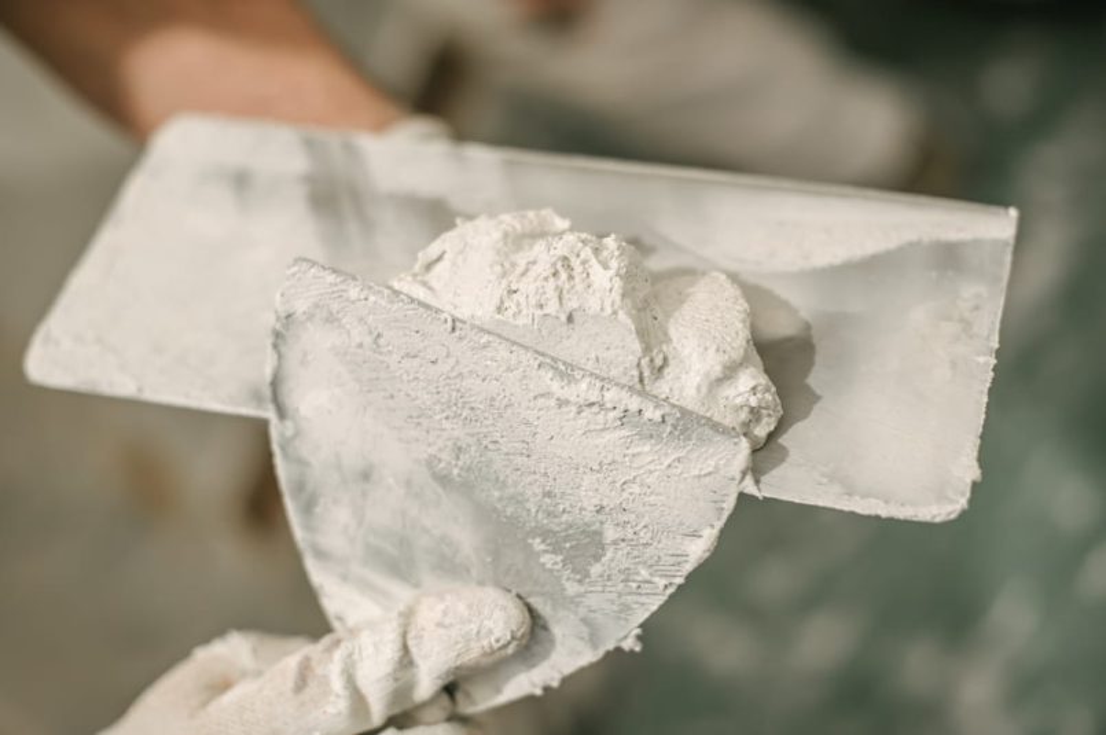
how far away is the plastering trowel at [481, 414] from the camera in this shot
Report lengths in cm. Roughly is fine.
45 cm
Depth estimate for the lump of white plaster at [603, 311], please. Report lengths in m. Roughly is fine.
0.44 m
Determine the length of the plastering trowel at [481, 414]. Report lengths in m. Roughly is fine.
0.28 m
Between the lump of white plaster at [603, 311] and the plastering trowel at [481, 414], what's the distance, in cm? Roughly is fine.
5 cm
